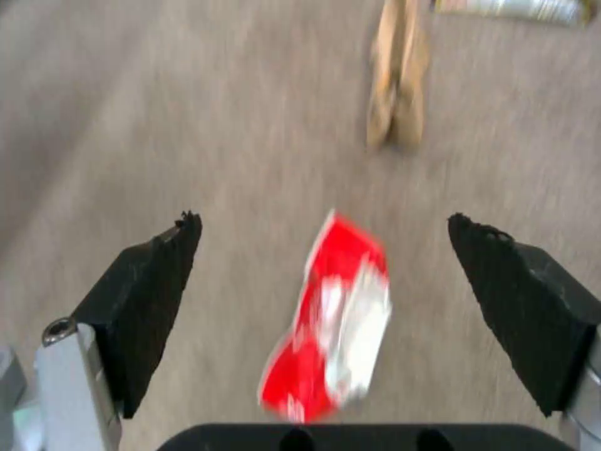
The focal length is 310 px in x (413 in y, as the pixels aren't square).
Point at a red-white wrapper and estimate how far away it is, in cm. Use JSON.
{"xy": [331, 326], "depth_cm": 28.5}
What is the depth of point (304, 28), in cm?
47.0
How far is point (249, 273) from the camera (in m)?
0.351
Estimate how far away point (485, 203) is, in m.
0.348
